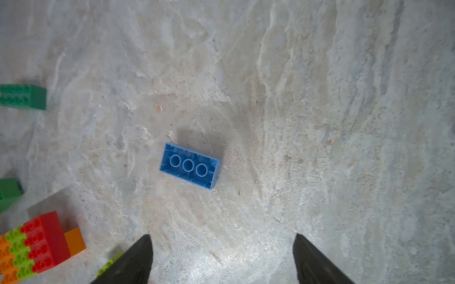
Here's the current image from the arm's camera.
How far forward, along the gripper's axis, is the upturned blue brick at (190, 166) from the tips of the jaws in m? -> 0.09 m
Left or right: where is the upturned blue brick at (190, 166) relative to the jaws? -> left
